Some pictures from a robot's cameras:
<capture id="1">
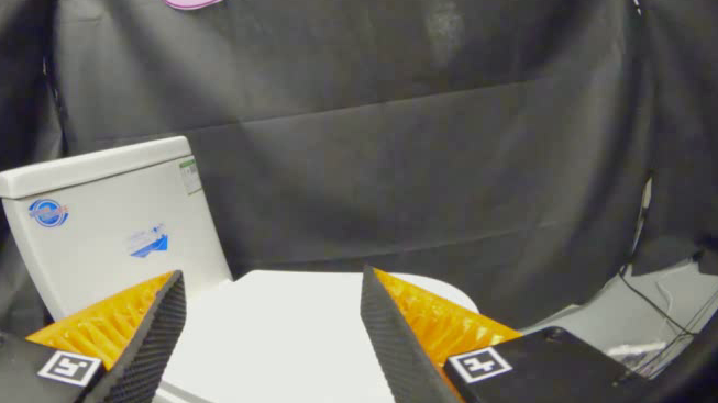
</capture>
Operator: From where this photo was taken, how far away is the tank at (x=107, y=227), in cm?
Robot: Approximately 41.5 centimeters
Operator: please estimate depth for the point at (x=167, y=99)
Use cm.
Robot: Approximately 68.9 centimeters
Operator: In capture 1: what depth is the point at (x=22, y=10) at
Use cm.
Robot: Approximately 45.3 centimeters
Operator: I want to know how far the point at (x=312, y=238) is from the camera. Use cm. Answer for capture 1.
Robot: Approximately 80.1 centimeters
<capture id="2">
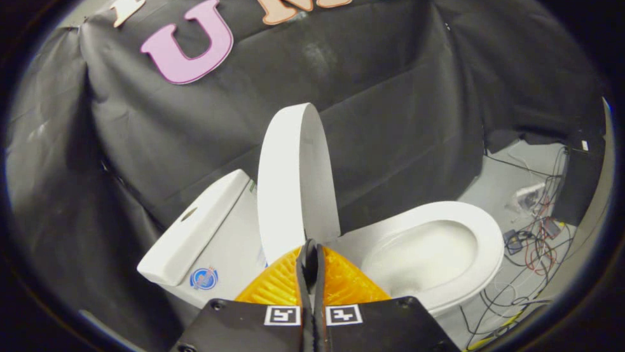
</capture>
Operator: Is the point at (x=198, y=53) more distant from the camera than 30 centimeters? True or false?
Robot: True
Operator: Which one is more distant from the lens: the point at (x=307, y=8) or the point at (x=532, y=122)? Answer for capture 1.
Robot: The point at (x=532, y=122)
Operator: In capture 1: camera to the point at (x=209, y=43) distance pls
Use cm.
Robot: Approximately 65.7 centimeters
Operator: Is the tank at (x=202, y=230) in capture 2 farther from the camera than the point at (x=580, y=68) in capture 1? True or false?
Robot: False
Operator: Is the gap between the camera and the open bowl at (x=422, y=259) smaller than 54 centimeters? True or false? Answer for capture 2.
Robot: True
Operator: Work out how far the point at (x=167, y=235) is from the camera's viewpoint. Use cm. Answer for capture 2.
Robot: Approximately 30.1 centimeters
